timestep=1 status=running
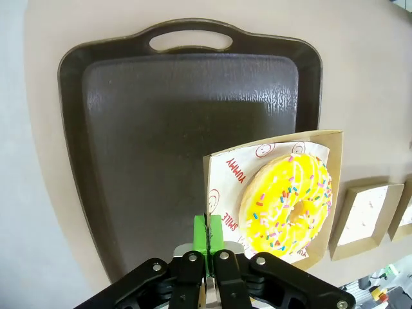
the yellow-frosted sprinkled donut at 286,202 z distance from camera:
16.4 cm
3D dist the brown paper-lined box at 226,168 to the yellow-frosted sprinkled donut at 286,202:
5.6 cm
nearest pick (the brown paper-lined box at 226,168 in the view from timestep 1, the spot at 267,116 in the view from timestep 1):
the brown paper-lined box at 226,168 in the view from timestep 1
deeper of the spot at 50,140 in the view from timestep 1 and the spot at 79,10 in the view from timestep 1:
the spot at 50,140 in the view from timestep 1
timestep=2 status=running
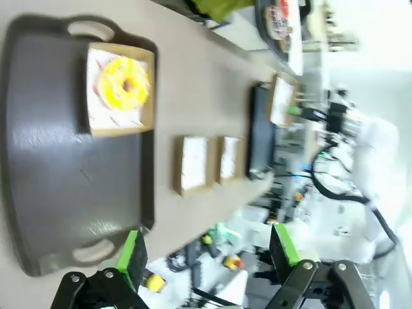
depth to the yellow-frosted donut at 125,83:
35.4 cm
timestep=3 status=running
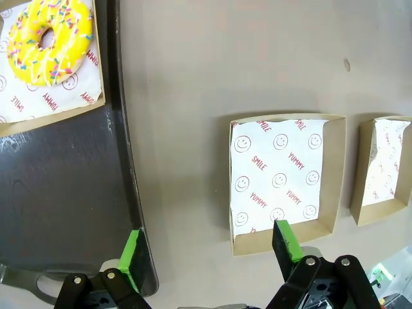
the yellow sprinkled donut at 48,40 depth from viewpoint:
17.1 cm
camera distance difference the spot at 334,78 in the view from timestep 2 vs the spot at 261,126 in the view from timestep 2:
276.6 cm
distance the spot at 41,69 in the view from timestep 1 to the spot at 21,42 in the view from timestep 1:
5.6 cm
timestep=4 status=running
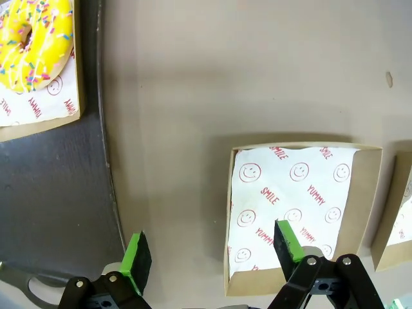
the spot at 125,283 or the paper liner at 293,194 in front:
the spot at 125,283
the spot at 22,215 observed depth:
20.3 cm
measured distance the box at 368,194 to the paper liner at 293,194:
7.3 cm
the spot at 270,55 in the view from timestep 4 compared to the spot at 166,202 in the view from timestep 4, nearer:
the spot at 270,55 in the view from timestep 4
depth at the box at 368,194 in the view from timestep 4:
17.3 cm
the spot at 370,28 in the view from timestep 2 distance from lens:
299.7 cm
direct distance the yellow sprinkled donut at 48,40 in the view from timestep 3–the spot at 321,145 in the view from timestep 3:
31.9 cm
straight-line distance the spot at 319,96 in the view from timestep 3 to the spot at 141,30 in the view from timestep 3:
20.3 cm
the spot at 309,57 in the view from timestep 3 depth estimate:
22.5 cm
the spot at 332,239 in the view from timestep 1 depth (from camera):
35.3 cm
